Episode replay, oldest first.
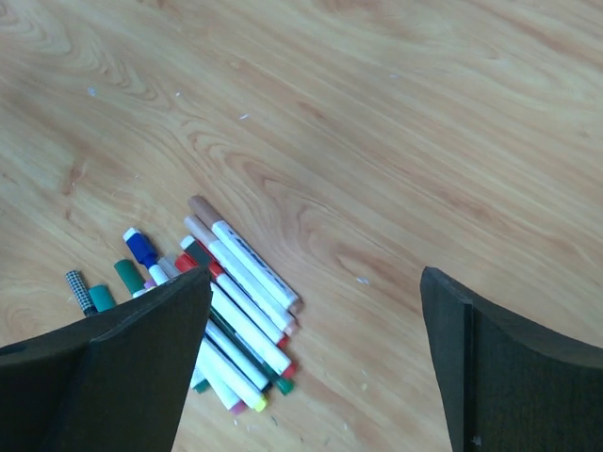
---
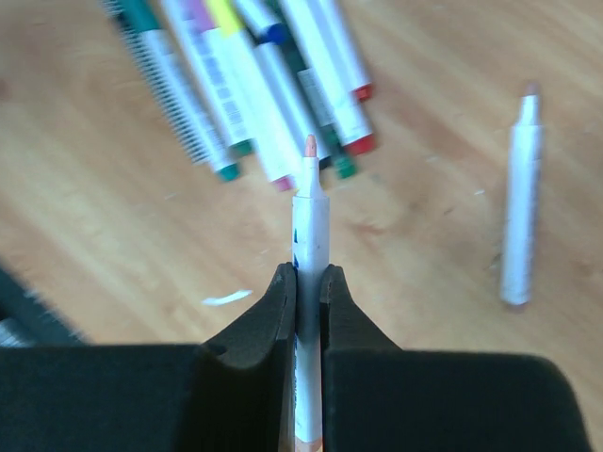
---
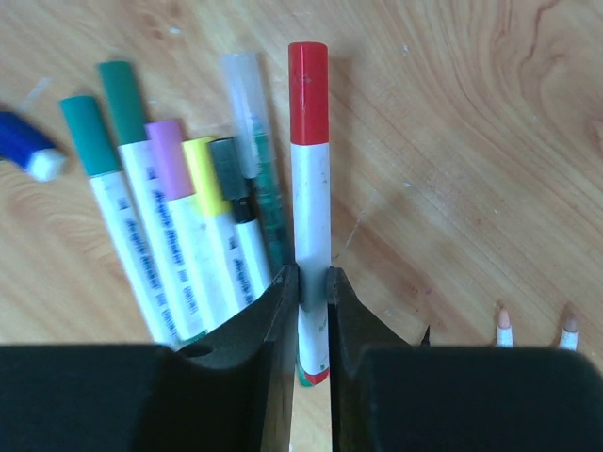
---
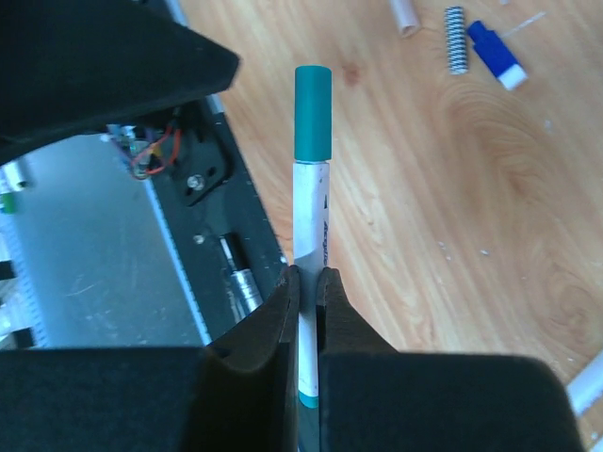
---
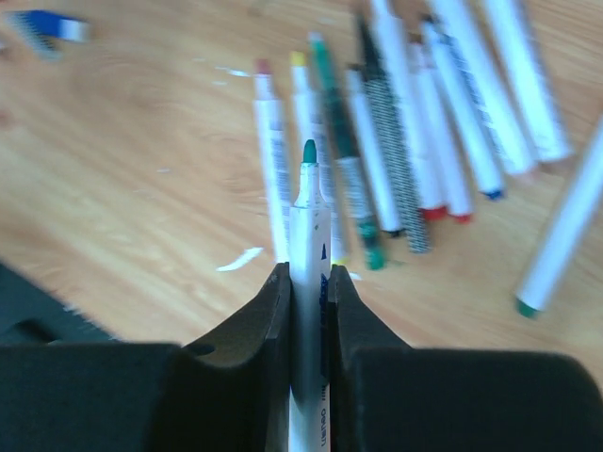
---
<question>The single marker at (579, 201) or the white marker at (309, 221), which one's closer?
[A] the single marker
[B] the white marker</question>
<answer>B</answer>
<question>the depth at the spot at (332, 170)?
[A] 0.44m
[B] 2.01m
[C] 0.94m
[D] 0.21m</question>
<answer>D</answer>
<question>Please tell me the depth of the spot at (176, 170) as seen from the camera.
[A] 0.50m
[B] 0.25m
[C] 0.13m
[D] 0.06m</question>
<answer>B</answer>
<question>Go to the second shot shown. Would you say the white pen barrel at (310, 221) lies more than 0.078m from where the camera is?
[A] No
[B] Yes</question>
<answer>B</answer>
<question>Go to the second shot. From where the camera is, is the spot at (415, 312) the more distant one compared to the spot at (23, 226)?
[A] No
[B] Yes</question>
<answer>A</answer>
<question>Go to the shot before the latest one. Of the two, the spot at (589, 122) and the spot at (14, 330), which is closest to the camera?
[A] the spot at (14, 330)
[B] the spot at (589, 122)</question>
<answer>B</answer>
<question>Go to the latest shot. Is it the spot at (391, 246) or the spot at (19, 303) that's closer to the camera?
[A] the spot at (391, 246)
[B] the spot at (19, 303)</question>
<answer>A</answer>
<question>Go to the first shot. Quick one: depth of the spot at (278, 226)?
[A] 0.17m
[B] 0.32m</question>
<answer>B</answer>
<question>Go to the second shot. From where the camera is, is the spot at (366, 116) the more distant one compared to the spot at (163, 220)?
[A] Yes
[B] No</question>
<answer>B</answer>
